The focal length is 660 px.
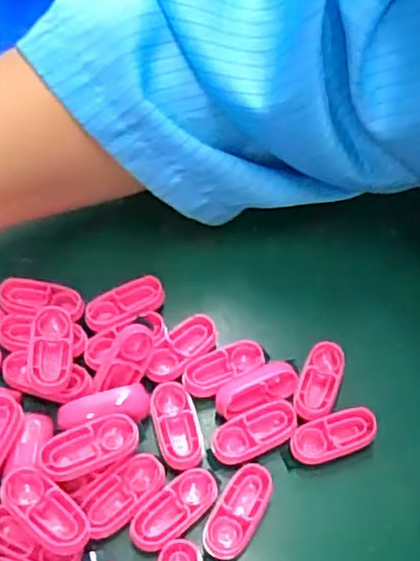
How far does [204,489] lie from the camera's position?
0.771 feet

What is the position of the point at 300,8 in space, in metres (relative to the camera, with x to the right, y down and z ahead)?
(0.033, -0.097, 0.238)

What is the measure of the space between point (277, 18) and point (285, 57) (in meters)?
0.01

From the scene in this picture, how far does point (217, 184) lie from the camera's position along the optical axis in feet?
0.90

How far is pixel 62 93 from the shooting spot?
0.823 feet

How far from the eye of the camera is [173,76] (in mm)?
261

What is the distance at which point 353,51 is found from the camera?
0.23m

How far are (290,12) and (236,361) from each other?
135mm

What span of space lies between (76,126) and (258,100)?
0.229ft

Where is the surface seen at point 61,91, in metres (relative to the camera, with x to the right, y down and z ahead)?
(-0.054, -0.069, 0.251)

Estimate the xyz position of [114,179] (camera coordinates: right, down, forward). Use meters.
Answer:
(-0.039, -0.041, 0.276)

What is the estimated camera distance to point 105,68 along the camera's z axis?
0.25 meters

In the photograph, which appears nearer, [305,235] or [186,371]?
[186,371]

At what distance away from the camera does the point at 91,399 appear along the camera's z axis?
248mm

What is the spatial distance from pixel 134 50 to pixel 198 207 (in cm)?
6.8

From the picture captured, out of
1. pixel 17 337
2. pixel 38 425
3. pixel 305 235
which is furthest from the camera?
pixel 305 235

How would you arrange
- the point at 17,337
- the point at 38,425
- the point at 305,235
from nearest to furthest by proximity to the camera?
the point at 38,425, the point at 17,337, the point at 305,235

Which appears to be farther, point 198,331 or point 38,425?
point 198,331

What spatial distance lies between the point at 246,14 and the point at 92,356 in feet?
0.47

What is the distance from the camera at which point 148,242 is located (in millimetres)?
324

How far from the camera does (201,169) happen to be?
268 millimetres

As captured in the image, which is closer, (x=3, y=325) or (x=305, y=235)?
(x=3, y=325)
